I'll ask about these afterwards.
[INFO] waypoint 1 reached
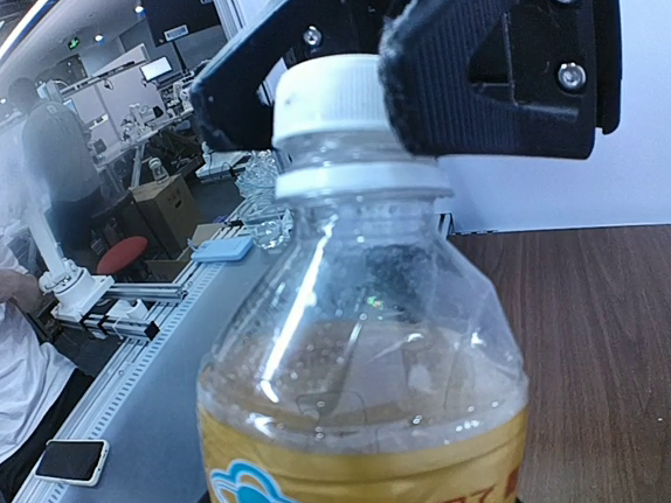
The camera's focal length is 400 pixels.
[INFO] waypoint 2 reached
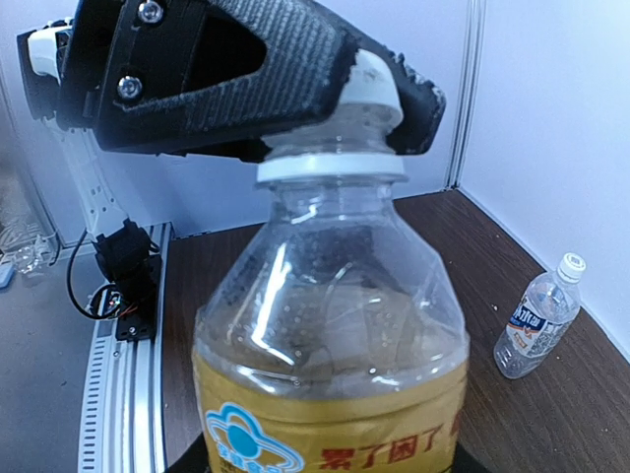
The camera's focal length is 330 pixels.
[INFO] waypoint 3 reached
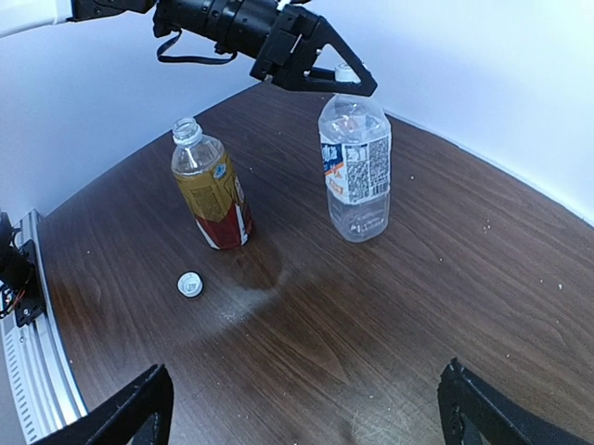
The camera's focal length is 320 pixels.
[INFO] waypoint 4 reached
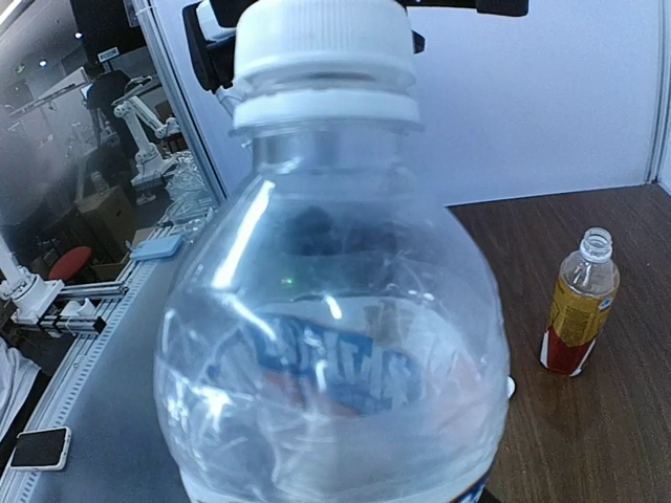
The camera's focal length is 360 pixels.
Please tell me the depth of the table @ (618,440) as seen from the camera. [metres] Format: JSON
{"answer_m": 0.26}
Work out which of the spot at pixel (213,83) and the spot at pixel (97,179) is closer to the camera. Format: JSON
{"answer": "spot at pixel (213,83)"}
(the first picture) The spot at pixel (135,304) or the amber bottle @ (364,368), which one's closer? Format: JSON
{"answer": "amber bottle @ (364,368)"}
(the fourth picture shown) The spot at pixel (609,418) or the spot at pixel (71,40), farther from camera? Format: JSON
{"answer": "spot at pixel (71,40)"}
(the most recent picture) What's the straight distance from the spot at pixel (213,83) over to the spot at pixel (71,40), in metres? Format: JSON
{"answer_m": 4.30}
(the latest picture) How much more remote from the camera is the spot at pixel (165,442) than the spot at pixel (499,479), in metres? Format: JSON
{"answer_m": 0.11}
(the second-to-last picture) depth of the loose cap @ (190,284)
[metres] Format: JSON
{"answer_m": 0.38}
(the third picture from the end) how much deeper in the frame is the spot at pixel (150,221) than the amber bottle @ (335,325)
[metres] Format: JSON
{"answer_m": 0.62}
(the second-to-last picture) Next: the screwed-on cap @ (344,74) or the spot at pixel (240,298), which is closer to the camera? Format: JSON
{"answer": "screwed-on cap @ (344,74)"}
